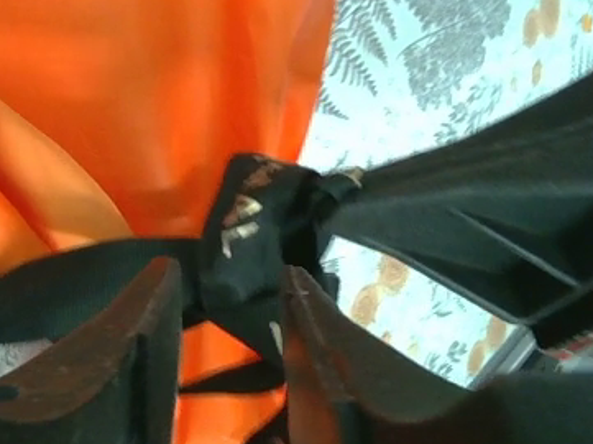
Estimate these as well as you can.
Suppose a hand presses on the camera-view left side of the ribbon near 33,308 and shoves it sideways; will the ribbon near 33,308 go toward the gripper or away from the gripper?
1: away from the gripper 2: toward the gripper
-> 2: toward the gripper
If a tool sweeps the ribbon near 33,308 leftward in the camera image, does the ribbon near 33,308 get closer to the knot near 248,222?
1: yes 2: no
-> 2: no
